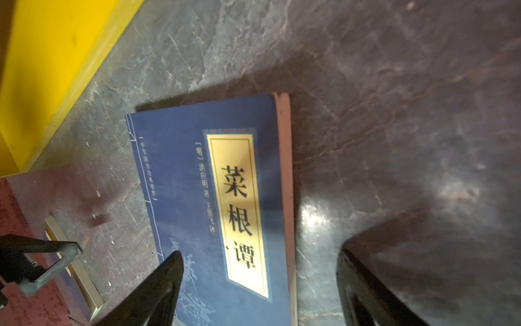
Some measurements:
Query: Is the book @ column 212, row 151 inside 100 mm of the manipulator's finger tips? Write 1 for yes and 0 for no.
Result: 1
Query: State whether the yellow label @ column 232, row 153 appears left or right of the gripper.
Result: Going by the photo, left.
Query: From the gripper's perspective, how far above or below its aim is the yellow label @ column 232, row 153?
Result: I'd say 48 mm up.
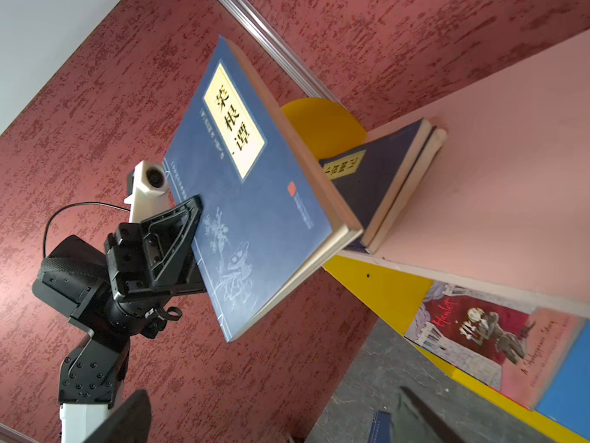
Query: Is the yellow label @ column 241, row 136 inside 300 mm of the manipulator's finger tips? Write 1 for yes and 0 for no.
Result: 1
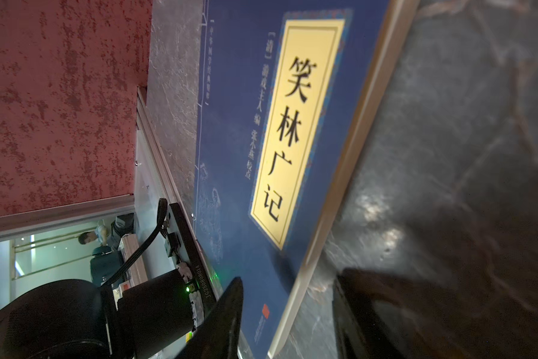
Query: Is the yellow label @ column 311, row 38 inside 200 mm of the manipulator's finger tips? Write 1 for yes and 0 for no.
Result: 1
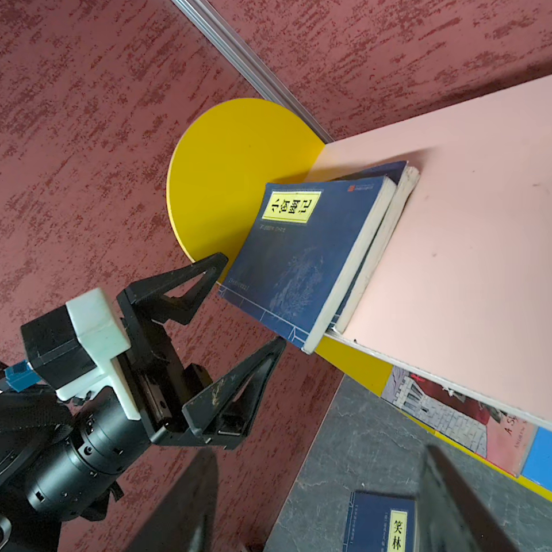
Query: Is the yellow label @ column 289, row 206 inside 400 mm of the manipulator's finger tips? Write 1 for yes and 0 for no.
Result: 1
